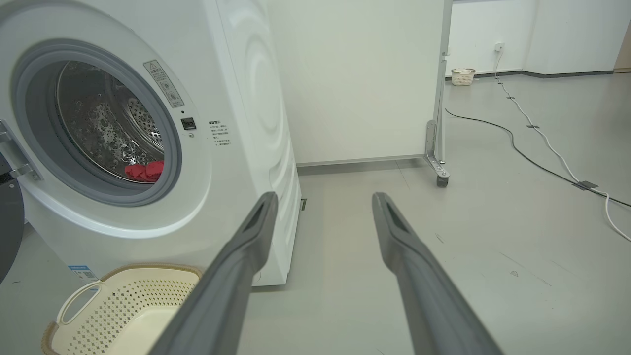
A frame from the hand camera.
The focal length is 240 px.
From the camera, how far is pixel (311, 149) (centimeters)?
104.3 centimeters
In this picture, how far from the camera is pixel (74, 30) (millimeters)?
349 millimeters
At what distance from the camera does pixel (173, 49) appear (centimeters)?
34.9 centimeters
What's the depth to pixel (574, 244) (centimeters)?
63.8 centimeters
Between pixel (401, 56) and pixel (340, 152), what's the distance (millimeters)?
413 millimeters
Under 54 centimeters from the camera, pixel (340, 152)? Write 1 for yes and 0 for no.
0
